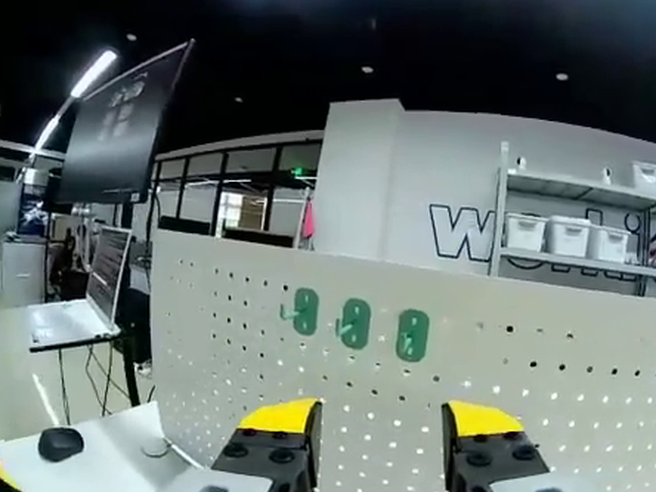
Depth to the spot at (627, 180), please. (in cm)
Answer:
Seen from the camera, the spot at (627, 180) lies at a depth of 160.1 centimeters.
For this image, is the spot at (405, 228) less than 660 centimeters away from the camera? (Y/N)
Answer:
Y
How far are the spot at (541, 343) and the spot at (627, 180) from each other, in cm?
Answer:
Between the spot at (541, 343) and the spot at (627, 180), the distance is 268.6 centimeters.
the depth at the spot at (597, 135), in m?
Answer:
The camera sees the spot at (597, 135) at a depth of 1.979 meters.
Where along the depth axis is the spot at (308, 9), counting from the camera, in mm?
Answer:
The range from the camera to the spot at (308, 9) is 1795 millimeters.
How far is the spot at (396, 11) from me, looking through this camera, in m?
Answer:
The camera sees the spot at (396, 11) at a depth of 1.666 meters.
